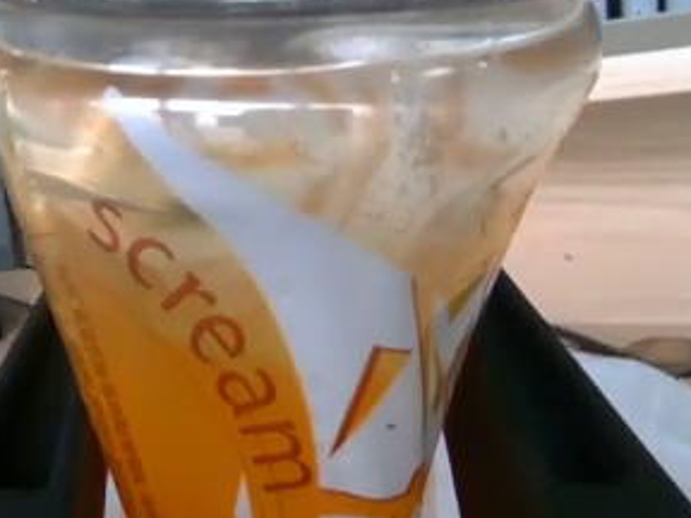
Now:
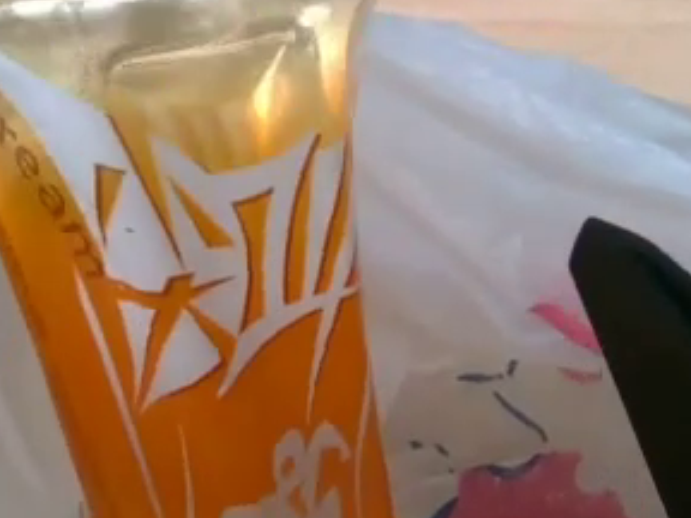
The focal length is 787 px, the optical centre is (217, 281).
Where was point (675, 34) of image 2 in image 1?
out of view
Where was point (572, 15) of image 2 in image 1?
[644, 229]
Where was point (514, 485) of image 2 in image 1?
out of view
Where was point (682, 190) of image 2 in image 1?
out of view
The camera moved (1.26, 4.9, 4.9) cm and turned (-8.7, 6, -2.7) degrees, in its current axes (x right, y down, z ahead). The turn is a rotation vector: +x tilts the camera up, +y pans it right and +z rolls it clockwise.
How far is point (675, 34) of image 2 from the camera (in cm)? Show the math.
In image 1: out of view, so can't triangulate
Depth by eye ≈ 37.8 cm
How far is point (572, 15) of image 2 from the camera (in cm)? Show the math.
In image 1: (644, 229)
Lens distortion: small
Corrected for the turn = (644, 229) rotated by (8.7, -6, 2.7) degrees = (554, 130)
Disparity in y = 130 - 15 = 115 px
Pixels from centre = 130 - 281 = -151 px
Depth = (focal length · move down - pixels from centre · move ahead) / disparity = (787 · 4.9 - (-151) · 4.9) / 115 = (3856.3 - (-739.9)) / 115 = 4596.2 / 115 = 40.0 cm
